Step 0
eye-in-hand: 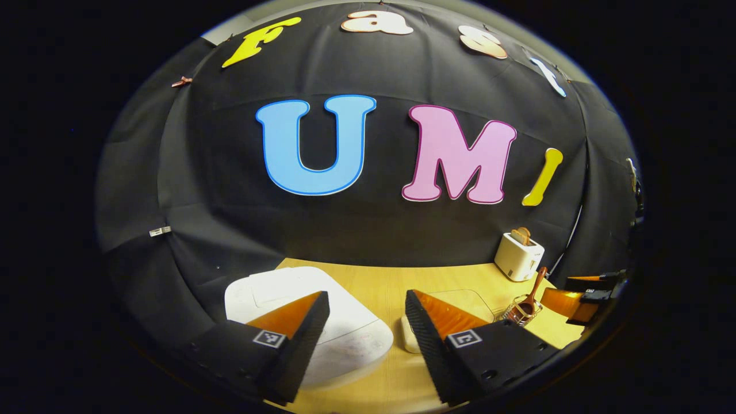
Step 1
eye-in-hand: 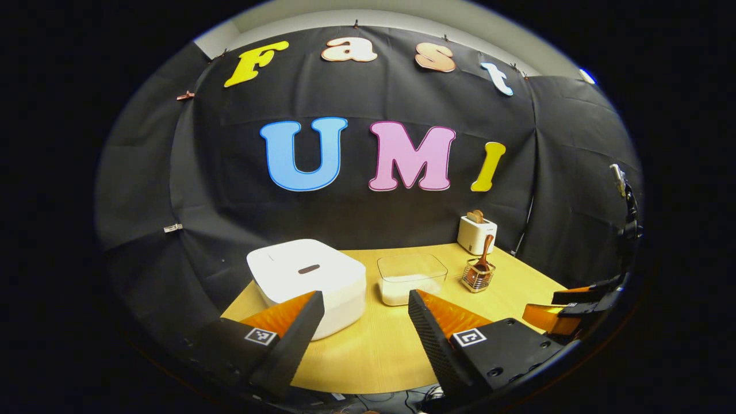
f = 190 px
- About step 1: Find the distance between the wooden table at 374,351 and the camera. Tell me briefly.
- 301 mm.
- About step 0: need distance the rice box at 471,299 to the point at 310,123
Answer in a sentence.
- I get 670 mm.
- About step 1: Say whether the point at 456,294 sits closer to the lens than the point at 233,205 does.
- Yep.
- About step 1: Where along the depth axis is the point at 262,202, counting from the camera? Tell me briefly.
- 676 mm.
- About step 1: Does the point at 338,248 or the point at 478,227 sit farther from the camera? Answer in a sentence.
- My answer is the point at 338,248.
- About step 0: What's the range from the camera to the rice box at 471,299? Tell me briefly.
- About 378 mm from the camera.
